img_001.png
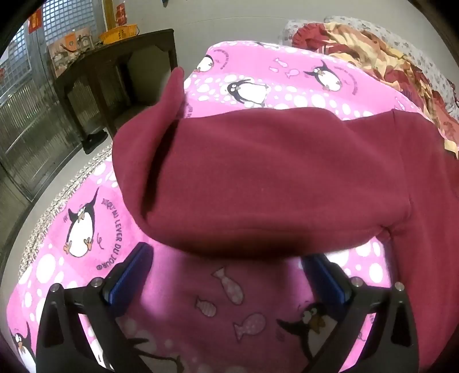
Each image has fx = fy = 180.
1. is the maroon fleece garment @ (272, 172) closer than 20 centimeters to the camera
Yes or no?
yes
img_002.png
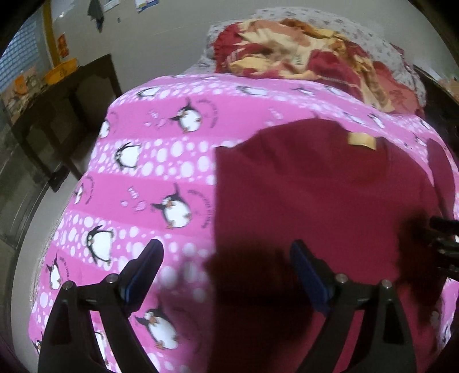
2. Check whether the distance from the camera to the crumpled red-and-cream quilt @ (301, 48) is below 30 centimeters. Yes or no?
no
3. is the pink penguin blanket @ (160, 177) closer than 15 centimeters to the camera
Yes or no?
no
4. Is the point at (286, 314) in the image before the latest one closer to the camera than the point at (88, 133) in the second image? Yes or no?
yes
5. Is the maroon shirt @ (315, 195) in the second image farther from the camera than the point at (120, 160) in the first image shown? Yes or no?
yes
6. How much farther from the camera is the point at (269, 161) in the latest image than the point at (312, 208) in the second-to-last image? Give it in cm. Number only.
10.7
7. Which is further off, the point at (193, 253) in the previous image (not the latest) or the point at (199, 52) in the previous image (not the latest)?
point at (199, 52) in the previous image (not the latest)
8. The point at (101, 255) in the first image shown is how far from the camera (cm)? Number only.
9.2
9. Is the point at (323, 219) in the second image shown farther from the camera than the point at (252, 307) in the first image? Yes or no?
yes
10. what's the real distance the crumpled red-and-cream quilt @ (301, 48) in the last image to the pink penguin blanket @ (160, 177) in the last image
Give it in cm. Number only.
66.6
